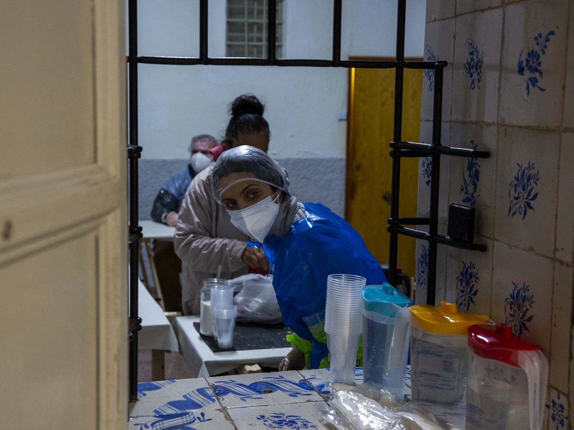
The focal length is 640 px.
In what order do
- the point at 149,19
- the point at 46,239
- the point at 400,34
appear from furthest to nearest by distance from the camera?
the point at 149,19
the point at 400,34
the point at 46,239

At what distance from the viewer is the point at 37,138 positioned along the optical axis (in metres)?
0.53

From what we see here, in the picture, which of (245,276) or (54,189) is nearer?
(54,189)

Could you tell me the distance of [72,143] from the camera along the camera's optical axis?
1.95ft

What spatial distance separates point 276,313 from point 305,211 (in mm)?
559

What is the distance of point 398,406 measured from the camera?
117cm

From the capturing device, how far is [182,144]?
17.8ft

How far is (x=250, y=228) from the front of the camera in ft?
6.28

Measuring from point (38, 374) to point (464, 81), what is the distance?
0.97 meters

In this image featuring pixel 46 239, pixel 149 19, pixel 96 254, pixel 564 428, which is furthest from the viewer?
pixel 149 19

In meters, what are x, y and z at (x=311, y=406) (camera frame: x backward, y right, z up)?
(-1.23, 0.05, -0.37)

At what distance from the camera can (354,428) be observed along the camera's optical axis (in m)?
1.10

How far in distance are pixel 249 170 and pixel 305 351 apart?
56 cm

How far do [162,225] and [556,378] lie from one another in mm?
3504

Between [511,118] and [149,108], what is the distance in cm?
458

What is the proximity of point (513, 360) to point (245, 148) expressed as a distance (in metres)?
1.20

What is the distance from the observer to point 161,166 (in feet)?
17.6

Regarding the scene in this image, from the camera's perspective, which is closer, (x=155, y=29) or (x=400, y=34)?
(x=400, y=34)

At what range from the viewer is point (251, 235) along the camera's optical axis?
1.96m

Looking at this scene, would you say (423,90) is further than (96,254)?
Yes

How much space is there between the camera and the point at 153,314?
2.58 metres

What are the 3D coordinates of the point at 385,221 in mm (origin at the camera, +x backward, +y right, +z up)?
(-5647, 868, -55)

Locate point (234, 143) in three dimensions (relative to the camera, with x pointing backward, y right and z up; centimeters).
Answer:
(-286, -24, 32)
